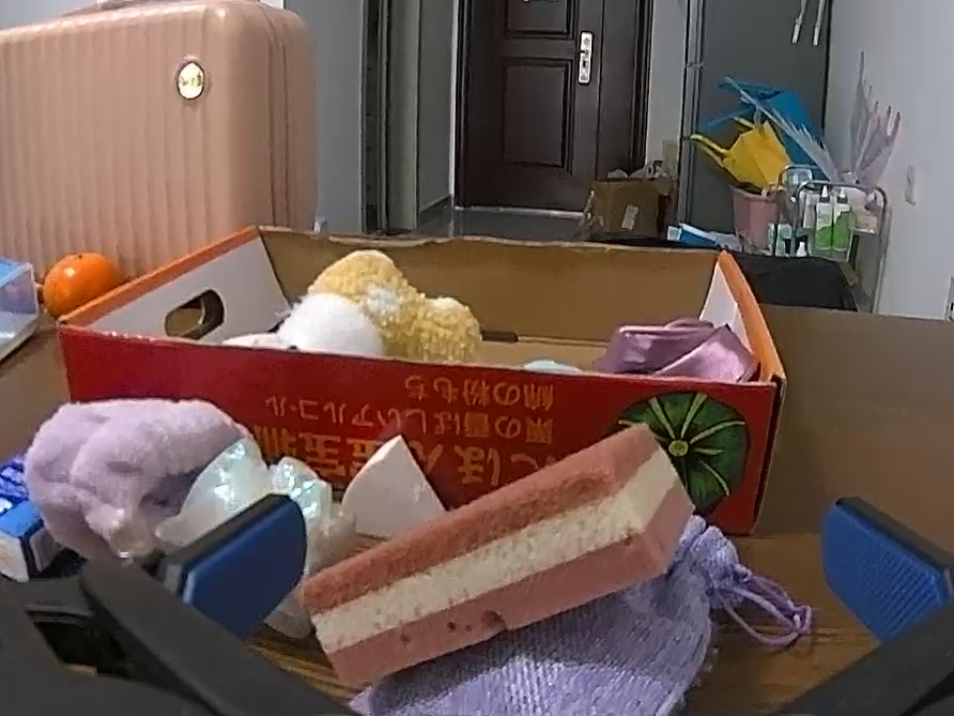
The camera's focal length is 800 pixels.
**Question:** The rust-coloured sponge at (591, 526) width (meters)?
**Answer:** 0.033 m

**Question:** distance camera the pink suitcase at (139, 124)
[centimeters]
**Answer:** 53.0 cm

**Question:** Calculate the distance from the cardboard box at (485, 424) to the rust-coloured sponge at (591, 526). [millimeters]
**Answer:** 132 mm

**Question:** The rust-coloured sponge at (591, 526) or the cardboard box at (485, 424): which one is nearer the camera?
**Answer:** the rust-coloured sponge

